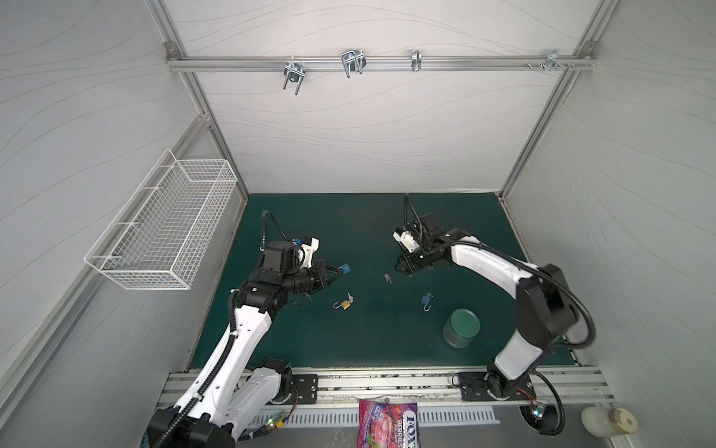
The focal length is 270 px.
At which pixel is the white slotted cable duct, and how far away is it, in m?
(468, 416), 0.718 m
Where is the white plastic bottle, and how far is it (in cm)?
(603, 422), 64.8 cm
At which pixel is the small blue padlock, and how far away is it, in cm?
(426, 299), 91.7 cm
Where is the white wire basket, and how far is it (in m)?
(160, 240), 0.692 m
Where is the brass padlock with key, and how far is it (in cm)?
(345, 305), 90.2 cm
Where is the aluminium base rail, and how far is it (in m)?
(339, 385), 0.763 m
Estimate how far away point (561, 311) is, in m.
0.49
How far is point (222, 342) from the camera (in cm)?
46.4
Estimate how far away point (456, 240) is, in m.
0.65
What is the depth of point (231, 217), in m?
1.20
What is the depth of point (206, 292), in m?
0.96
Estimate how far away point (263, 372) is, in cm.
63.0
